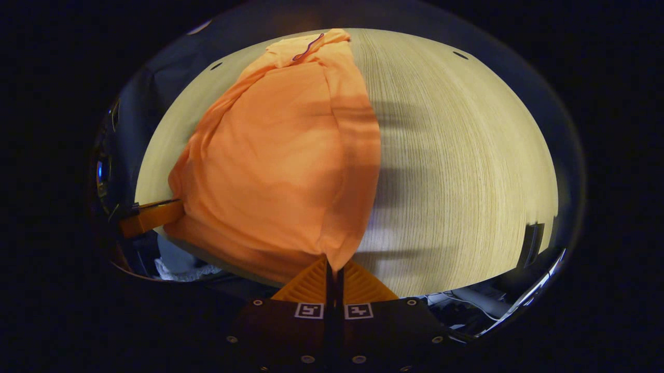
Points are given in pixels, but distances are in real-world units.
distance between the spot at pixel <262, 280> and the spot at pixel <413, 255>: 16.3 cm.
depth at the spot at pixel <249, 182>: 16.4 cm.
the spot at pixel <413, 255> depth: 13.2 cm.
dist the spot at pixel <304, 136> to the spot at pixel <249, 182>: 8.1 cm.
